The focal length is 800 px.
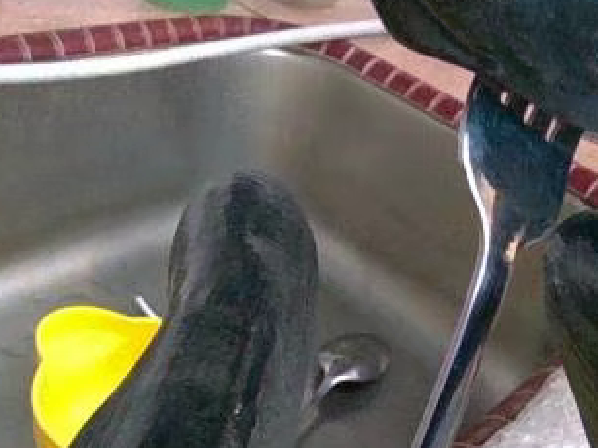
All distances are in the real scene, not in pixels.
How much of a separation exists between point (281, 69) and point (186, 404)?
0.50m

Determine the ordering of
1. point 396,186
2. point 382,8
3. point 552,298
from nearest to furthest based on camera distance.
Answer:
1. point 552,298
2. point 382,8
3. point 396,186

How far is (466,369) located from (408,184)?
1.370 ft

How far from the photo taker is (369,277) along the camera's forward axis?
557mm

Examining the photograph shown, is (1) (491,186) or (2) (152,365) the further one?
(1) (491,186)

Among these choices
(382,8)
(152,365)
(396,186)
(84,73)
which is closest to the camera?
(152,365)

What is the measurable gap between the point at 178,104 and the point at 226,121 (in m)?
0.04

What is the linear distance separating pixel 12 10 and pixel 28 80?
0.08 m

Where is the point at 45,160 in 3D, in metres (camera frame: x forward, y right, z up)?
(0.470, -0.145, 0.036)

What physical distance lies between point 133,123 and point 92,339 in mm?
147

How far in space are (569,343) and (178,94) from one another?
446 mm

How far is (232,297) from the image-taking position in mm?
78

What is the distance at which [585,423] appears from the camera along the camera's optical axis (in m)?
0.09

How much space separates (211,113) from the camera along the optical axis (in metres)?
0.54

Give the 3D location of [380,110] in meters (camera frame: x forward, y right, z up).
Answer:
(0.533, 0.056, 0.077)

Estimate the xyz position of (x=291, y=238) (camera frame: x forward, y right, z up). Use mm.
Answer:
(102, -1, -2)

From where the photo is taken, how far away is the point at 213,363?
6.8cm

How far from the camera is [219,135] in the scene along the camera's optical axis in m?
0.55

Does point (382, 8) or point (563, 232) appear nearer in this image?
point (563, 232)

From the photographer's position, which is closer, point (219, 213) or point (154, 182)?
point (219, 213)

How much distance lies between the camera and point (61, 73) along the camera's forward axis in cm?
44.5

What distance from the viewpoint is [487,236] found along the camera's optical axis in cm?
13.2

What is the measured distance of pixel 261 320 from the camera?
76 millimetres
